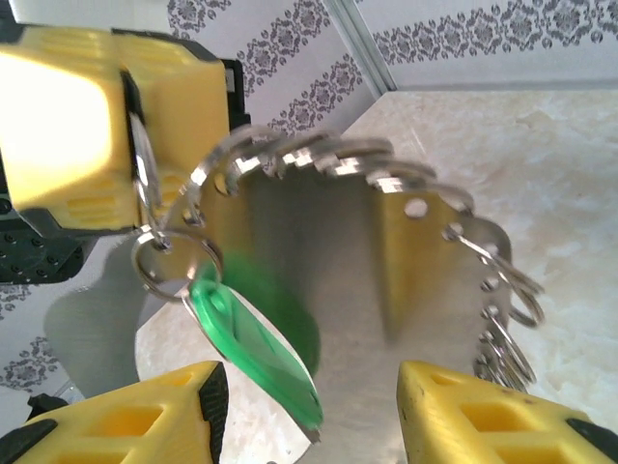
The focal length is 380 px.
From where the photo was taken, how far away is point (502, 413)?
0.231 ft

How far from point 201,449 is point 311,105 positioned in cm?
76.7

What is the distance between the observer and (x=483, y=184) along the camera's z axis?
0.448 metres

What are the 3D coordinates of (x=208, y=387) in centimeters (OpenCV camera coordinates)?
(-2.1, 3.2, 8.0)

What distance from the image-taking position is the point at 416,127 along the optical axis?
621 millimetres

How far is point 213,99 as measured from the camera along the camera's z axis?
0.296 feet

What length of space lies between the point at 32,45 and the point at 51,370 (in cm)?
80.9

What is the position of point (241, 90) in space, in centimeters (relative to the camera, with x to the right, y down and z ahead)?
(-3.0, -6.5, 16.8)

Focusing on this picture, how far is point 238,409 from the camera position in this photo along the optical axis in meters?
0.428

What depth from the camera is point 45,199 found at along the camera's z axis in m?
0.079

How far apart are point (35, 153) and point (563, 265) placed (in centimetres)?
37.5

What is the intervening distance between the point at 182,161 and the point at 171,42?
6.1cm

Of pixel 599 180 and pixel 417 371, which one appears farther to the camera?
pixel 599 180

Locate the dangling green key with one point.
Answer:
(253,338)

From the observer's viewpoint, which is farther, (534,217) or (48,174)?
(534,217)

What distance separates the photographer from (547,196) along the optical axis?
38.3 cm

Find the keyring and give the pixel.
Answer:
(290, 159)

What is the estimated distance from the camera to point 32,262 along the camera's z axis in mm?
222

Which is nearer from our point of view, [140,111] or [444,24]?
[140,111]
